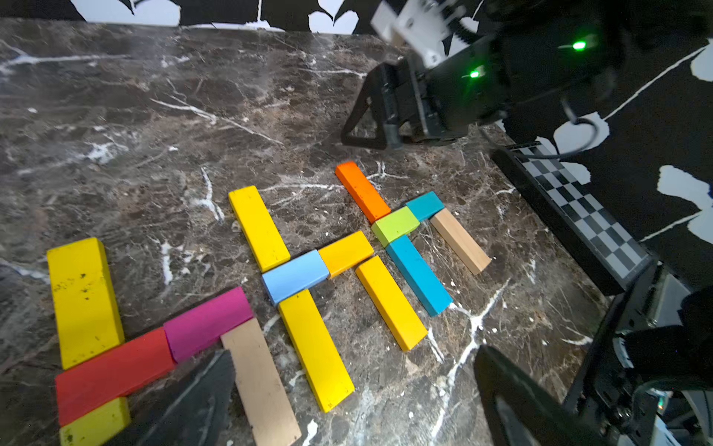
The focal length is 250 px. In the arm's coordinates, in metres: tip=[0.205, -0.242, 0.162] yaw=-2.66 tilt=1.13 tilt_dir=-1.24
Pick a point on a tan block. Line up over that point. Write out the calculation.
Tan block: pixel (261, 382)
Going straight down, the gripper lands at: (295, 389)
Gap right in the image ~ -0.029 m
Gap up in the image ~ 0.003 m
Image right, in the arm's axes = (cos(yaw), sin(yaw)) = (cos(-2.66), sin(-2.66)) = (-0.886, -0.463)
Image up, in the arm's axes = (-sin(yaw), cos(yaw)) = (0.463, -0.886)
Move = gap right * image right + gap up * image up = -0.029 * (-0.886, -0.463) + 0.003 * (0.463, -0.886) = (0.027, 0.011) m
Goal = tip + move = (0.205, -0.242) + (0.027, 0.011) = (0.232, -0.231) m
Distance to move = sqrt(0.027**2 + 0.011**2) = 0.029 m
Lined up already (within 0.02 m)? 0.029 >= 0.02, so no
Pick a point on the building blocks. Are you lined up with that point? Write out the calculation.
Building blocks: pixel (292, 275)
Going straight down, the gripper lands at: (295, 389)
Gap right in the image ~ -0.017 m
Gap up in the image ~ 0.086 m
Image right, in the arm's axes = (cos(yaw), sin(yaw)) = (cos(-2.66), sin(-2.66)) = (-0.886, -0.463)
Image up, in the arm's axes = (-sin(yaw), cos(yaw)) = (0.463, -0.886)
Move = gap right * image right + gap up * image up = -0.017 * (-0.886, -0.463) + 0.086 * (0.463, -0.886) = (0.055, -0.068) m
Goal = tip + move = (0.205, -0.242) + (0.055, -0.068) = (0.260, -0.310) m
Distance to move = sqrt(0.055**2 + (-0.068)**2) = 0.087 m
Lined up (within 0.02 m)? 0.087 >= 0.02, so no
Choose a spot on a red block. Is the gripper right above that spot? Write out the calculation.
Red block: pixel (111, 372)
Going straight down, the gripper lands at: (295, 389)
Gap right in the image ~ -0.128 m
Gap up in the image ~ 0.005 m
Image right, in the arm's axes = (cos(yaw), sin(yaw)) = (cos(-2.66), sin(-2.66)) = (-0.886, -0.463)
Image up, in the arm's axes = (-sin(yaw), cos(yaw)) = (0.463, -0.886)
Move = gap right * image right + gap up * image up = -0.128 * (-0.886, -0.463) + 0.005 * (0.463, -0.886) = (0.116, 0.055) m
Goal = tip + move = (0.205, -0.242) + (0.116, 0.055) = (0.321, -0.187) m
Distance to move = sqrt(0.116**2 + 0.055**2) = 0.128 m
Lined up (within 0.02 m)? 0.128 >= 0.02, so no
